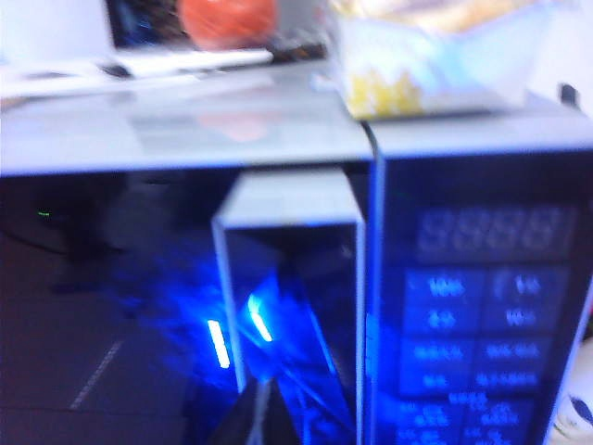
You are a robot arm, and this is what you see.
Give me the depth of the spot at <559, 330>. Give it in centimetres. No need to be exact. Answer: 16
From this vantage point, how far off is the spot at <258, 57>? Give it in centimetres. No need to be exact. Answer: 30
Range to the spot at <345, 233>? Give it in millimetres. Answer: 103
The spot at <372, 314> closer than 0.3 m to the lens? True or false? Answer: True
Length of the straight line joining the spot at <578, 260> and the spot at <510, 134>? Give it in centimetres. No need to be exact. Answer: 5
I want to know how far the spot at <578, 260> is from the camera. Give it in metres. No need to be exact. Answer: 0.15
